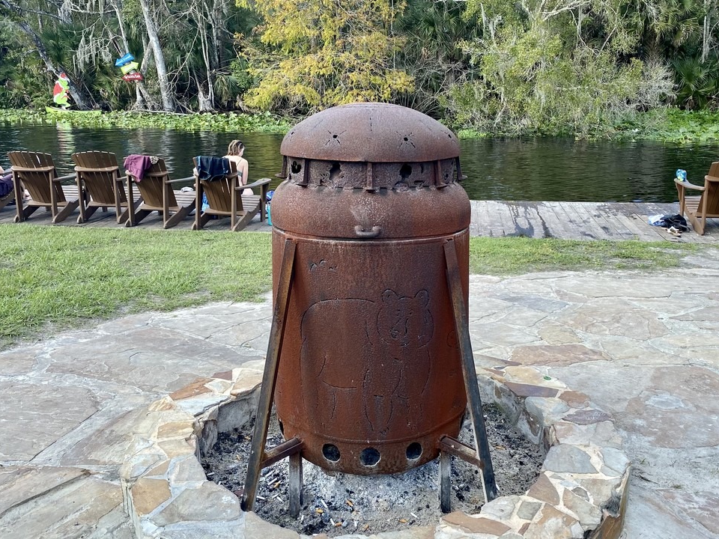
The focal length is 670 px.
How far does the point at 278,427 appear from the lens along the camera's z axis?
307 cm

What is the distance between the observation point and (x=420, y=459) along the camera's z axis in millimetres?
2638

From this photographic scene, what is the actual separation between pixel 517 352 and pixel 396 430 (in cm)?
192

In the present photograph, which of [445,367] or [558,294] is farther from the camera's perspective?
[558,294]

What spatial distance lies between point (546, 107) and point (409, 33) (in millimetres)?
7751

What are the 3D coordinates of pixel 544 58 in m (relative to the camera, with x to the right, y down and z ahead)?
(5.86, -6.71, 21.06)

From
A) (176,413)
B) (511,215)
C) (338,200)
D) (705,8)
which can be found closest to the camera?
(338,200)

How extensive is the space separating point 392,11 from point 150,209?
61.2ft

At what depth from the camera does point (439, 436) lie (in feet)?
8.72

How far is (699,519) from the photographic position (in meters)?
2.55

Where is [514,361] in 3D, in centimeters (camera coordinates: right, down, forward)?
(95, 56, 408)

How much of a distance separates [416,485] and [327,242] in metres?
1.14

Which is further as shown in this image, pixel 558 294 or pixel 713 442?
pixel 558 294

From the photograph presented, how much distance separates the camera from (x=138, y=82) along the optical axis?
31.7 metres

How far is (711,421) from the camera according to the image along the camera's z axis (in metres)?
3.31

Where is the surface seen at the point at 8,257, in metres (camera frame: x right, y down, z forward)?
(-3.43, -0.11, 6.87)

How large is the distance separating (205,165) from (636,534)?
23.5 feet

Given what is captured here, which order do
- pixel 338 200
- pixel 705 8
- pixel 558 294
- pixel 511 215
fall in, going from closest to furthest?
pixel 338 200 < pixel 558 294 < pixel 511 215 < pixel 705 8

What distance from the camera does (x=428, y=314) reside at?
8.06 feet

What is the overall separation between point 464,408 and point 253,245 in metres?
5.29

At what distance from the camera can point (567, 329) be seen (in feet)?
15.5

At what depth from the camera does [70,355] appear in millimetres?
4357

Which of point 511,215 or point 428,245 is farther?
point 511,215
